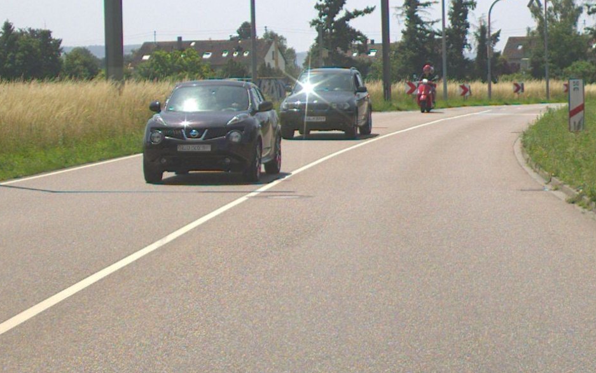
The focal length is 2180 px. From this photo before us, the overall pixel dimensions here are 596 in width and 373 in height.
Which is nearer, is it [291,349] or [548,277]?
[291,349]

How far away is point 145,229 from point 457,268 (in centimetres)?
572

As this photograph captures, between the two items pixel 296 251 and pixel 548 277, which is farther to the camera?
pixel 296 251

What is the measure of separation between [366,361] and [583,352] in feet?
4.66

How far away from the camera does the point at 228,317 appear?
48.7 ft

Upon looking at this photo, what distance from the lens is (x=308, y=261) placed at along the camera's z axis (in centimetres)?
1922

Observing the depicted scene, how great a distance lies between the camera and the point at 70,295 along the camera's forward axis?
16.4 metres

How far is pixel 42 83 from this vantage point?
5302 centimetres

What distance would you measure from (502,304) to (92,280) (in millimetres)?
3682

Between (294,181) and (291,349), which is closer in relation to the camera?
(291,349)

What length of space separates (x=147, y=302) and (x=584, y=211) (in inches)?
455

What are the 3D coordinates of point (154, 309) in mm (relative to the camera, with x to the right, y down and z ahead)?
(-1005, 861, 15434)

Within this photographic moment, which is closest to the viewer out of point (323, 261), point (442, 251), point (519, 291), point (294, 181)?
point (519, 291)

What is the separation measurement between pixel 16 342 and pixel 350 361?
7.62 ft

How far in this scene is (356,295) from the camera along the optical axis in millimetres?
16359

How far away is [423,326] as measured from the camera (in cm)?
1432

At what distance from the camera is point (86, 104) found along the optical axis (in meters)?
49.3

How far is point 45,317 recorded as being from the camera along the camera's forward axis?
14823 mm

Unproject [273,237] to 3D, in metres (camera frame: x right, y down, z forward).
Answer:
(-0.25, 0.52, 22.44)

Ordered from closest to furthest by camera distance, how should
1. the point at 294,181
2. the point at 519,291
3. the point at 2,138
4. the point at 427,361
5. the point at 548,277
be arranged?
the point at 427,361 < the point at 519,291 < the point at 548,277 < the point at 294,181 < the point at 2,138

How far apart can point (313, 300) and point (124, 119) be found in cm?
3341

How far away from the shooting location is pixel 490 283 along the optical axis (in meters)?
17.3

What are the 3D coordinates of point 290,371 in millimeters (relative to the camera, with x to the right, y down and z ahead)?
(-42, 1009, 12022)
